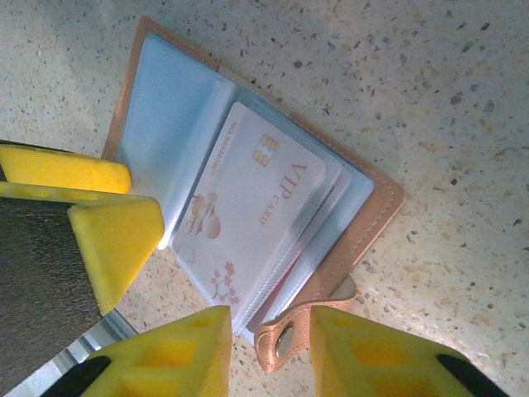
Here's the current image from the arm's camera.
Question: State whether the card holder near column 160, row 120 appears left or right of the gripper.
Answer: left

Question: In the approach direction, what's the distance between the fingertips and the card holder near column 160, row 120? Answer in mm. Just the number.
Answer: 104

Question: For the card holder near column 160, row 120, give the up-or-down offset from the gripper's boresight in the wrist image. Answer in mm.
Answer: 35 up

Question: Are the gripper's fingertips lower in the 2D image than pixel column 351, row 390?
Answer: no

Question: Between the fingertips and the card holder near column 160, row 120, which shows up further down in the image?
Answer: the fingertips

